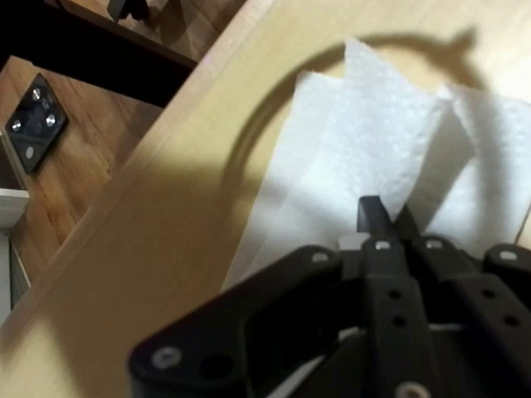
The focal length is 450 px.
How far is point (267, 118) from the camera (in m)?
0.22
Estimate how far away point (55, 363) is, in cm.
27.9
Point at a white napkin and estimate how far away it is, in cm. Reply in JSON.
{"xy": [439, 151], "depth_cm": 16.5}
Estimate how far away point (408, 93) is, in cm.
15.8
